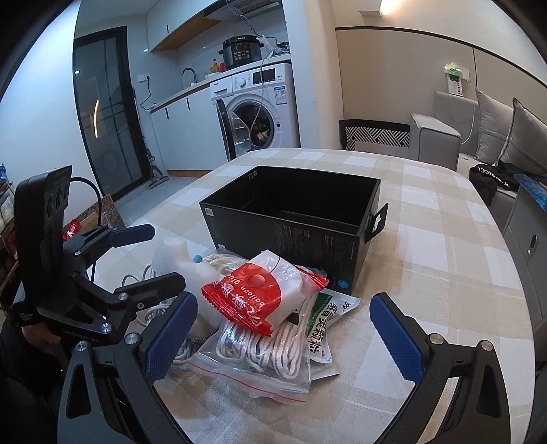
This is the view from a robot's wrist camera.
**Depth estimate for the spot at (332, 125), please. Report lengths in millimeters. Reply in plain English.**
The spot at (332, 125) appears at a camera distance of 1210 millimeters.

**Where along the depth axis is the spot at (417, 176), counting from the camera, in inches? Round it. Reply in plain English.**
The range from the camera to the spot at (417, 176) is 15 inches.

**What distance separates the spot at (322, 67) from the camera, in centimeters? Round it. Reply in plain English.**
The distance between the lens and the spot at (322, 67) is 91 centimeters.

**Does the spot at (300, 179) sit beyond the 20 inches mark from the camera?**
No

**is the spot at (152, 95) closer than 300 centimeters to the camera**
Yes

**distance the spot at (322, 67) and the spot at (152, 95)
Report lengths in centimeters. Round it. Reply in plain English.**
The vector from the spot at (322, 67) to the spot at (152, 95) has a length of 192 centimeters.

